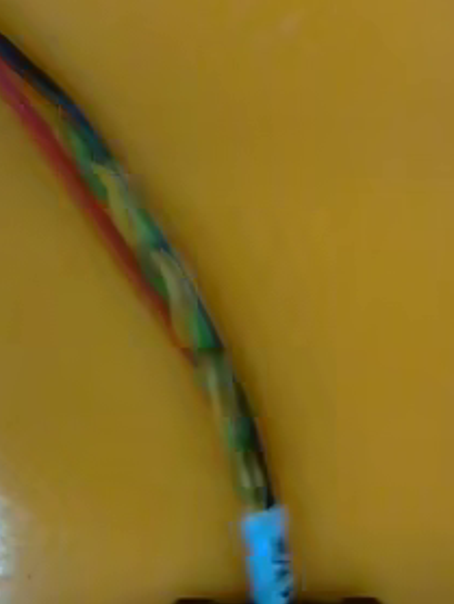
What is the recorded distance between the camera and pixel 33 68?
0.262ft

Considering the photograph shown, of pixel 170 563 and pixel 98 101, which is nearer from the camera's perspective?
pixel 98 101

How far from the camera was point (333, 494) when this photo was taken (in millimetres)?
97

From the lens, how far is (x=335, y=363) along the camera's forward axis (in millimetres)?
91

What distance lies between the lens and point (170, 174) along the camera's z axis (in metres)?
0.08

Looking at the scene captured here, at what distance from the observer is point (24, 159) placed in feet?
0.27

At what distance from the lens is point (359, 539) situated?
0.10 m

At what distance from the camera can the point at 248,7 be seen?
7.7cm

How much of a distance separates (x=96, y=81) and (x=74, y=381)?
3.2cm

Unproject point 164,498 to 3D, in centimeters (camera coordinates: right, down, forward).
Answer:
(-0.7, 2.1, 9.8)

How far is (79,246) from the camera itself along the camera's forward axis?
0.09 m

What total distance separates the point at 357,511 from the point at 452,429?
0.047 ft

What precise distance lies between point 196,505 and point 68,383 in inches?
0.79

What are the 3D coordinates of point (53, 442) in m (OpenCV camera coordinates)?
(-0.019, 0.015, 0.096)

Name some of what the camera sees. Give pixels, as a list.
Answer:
- thin cable (131,231)
